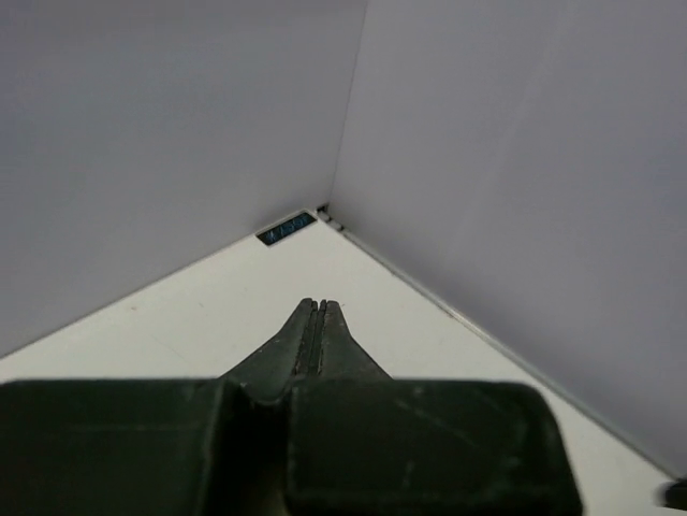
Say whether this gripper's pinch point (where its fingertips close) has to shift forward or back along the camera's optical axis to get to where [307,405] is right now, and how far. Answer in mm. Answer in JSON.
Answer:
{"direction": "back", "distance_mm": 114}

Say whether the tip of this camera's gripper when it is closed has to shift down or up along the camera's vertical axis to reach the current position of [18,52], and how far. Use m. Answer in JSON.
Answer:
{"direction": "up", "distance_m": 0.178}

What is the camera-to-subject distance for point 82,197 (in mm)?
427

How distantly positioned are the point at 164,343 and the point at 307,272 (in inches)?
8.69

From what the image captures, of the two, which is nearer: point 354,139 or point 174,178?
point 174,178

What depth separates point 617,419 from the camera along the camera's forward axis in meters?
0.546

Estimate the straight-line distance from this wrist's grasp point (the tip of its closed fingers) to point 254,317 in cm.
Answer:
42.3

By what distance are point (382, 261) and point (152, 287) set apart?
35.8 cm

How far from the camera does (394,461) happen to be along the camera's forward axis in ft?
0.099

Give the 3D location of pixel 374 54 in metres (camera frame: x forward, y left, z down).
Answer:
(0.579, -0.054, -0.287)

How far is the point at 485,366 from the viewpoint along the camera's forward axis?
1.837ft

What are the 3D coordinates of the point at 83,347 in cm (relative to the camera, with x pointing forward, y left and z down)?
(48.5, 29.3, 9.9)

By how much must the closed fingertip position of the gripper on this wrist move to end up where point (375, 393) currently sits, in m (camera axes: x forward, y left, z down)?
(-0.116, -0.009, -0.006)

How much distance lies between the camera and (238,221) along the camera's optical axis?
2.063ft

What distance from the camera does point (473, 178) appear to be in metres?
0.556

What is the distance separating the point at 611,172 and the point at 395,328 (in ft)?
1.028

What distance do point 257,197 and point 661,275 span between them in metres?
0.515

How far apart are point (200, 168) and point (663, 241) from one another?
0.527 metres

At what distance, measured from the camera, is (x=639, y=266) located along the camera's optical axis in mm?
464

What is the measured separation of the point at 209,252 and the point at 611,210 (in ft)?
1.697

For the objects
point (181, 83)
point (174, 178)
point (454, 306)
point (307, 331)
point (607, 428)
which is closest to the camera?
point (307, 331)

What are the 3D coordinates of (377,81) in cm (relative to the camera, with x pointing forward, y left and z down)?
(59.3, -5.9, -25.5)

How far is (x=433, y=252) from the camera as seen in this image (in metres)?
0.655

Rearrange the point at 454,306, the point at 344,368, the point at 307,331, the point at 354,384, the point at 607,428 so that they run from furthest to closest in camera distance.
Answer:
the point at 454,306 > the point at 607,428 > the point at 307,331 > the point at 344,368 > the point at 354,384

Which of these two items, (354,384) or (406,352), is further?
(406,352)

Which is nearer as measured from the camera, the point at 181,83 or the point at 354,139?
the point at 181,83

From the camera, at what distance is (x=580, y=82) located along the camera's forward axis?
431 mm
